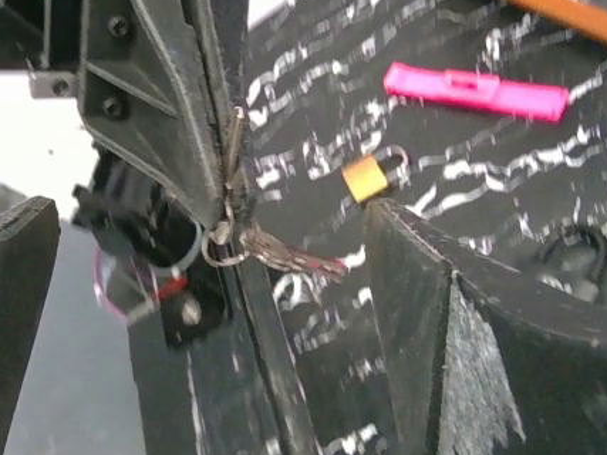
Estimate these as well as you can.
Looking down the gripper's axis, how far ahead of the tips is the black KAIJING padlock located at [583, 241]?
126 millimetres
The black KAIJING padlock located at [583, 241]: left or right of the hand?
right
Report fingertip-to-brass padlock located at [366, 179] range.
401 millimetres
